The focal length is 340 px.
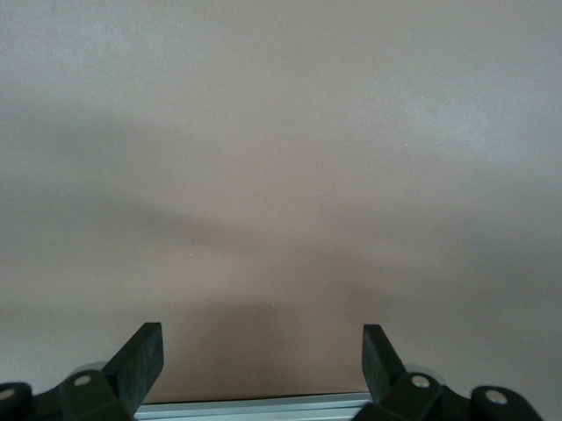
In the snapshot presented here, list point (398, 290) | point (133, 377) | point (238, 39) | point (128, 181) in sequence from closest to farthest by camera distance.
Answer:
point (133, 377) < point (238, 39) < point (128, 181) < point (398, 290)

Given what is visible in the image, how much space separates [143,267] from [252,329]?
0.129m

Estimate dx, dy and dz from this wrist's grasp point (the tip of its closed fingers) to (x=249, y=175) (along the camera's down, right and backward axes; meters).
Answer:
(-0.098, -0.022, -0.156)

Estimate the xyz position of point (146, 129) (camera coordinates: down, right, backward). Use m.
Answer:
(-0.077, -0.125, -0.308)

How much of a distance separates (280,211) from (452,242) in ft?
0.575

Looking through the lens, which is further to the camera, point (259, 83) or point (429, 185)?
point (429, 185)

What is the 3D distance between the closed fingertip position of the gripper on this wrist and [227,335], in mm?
213

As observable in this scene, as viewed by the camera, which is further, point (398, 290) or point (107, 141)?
point (398, 290)

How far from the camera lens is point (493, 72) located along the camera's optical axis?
0.301m

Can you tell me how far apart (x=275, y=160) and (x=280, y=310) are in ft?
0.508

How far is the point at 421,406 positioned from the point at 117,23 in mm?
341

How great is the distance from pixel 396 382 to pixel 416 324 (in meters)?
0.281

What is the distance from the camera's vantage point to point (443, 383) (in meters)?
0.379

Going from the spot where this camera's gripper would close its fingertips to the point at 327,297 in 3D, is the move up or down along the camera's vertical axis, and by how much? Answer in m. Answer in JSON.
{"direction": "down", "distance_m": 0.024}

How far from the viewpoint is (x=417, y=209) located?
330 mm

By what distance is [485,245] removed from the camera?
0.341m

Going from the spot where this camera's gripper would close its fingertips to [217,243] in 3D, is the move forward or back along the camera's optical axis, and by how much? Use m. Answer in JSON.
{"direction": "forward", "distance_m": 0.171}

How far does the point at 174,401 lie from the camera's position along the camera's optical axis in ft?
1.246

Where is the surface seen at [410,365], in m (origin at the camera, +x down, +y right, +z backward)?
(0.167, 0.140, -0.373)

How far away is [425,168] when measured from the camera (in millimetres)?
321

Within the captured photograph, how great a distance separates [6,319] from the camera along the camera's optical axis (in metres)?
0.352

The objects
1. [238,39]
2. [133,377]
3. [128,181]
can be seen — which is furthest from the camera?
[128,181]

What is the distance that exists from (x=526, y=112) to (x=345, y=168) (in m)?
0.173

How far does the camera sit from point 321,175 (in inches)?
12.63

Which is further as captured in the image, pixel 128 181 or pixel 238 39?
pixel 128 181

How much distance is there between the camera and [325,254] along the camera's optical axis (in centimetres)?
34.0

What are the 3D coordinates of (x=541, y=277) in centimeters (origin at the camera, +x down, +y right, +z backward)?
(6.6, 26.8, -35.1)
